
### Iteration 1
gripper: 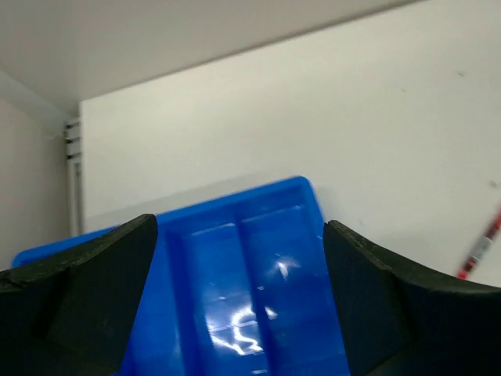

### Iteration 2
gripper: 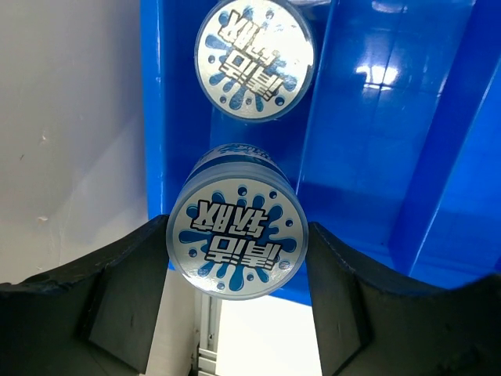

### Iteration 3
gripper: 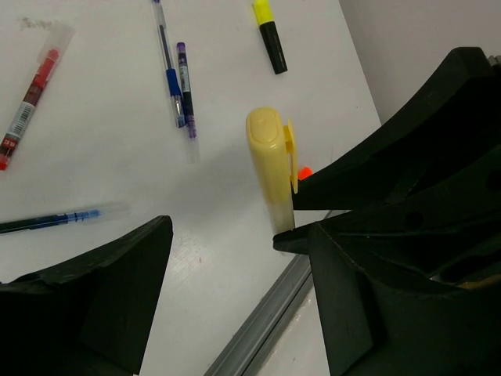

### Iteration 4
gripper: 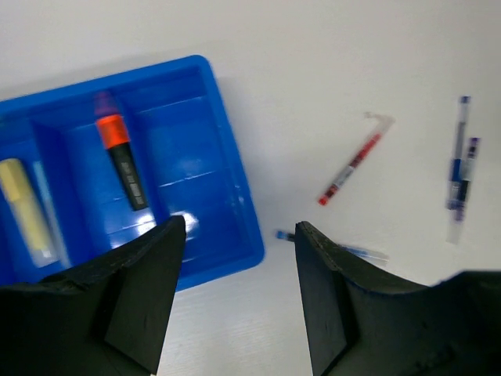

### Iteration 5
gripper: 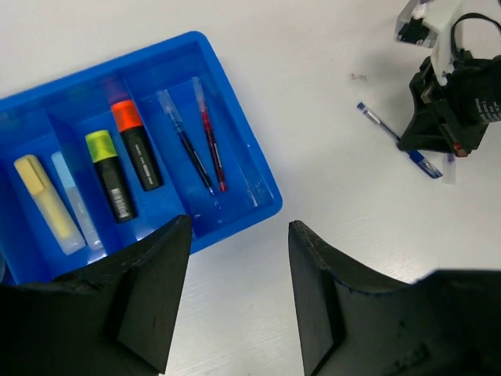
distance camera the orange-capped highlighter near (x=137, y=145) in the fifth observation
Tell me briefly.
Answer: The orange-capped highlighter near (x=137, y=145) in the fifth observation sits about 0.345 metres away.

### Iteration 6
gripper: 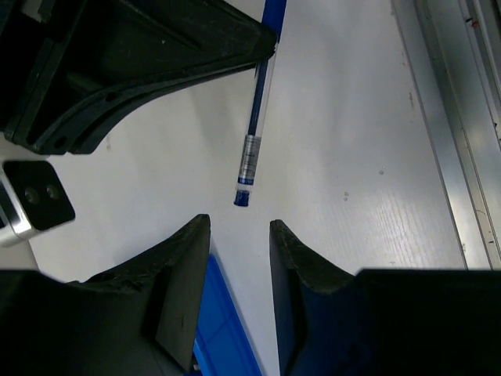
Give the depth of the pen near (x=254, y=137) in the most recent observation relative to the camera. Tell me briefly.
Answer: Its depth is about 0.157 metres.
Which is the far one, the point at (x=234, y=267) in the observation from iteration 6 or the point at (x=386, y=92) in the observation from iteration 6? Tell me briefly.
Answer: The point at (x=234, y=267) in the observation from iteration 6, it's more distant.
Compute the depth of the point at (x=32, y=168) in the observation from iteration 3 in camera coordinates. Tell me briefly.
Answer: Estimated at 0.255 metres.
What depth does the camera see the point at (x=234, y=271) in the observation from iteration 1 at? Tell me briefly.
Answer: Maybe 0.383 metres.
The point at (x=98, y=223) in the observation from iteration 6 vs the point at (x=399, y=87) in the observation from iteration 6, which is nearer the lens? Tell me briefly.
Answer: That's the point at (x=399, y=87) in the observation from iteration 6.
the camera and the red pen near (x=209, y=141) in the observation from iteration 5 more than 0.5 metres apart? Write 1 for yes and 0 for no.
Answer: 0
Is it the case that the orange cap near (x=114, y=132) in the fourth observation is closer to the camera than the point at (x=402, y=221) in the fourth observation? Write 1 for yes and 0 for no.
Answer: 1
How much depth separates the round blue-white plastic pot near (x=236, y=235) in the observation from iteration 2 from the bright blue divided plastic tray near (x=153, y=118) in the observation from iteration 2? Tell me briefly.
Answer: Estimated 0.053 metres.
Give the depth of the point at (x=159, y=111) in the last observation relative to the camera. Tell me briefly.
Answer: Roughly 0.390 metres.
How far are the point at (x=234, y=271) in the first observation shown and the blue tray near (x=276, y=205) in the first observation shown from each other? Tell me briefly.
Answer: That's roughly 0.097 metres.
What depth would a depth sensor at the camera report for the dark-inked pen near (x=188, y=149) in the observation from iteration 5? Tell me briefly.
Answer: About 0.361 metres.
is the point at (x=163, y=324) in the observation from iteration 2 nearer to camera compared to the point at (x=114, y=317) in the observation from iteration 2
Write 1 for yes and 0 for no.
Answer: 0
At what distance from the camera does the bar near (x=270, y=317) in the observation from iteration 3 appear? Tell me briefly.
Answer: Close to 0.430 metres.
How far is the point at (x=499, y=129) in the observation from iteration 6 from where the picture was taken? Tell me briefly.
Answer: The depth is 0.244 metres.
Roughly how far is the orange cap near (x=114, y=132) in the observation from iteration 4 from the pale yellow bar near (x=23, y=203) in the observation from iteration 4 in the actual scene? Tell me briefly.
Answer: It comes to 0.116 metres.
